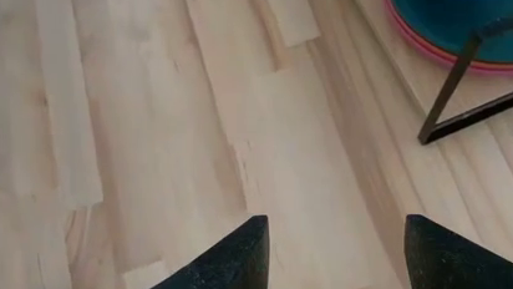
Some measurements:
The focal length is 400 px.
Lining up the fingers on the dark teal plate located at (x=456, y=9) means moving them 12cm to the right and 6cm up.
Along where the gripper points, the separation between its tips and the dark teal plate located at (x=456, y=9) is 28cm.
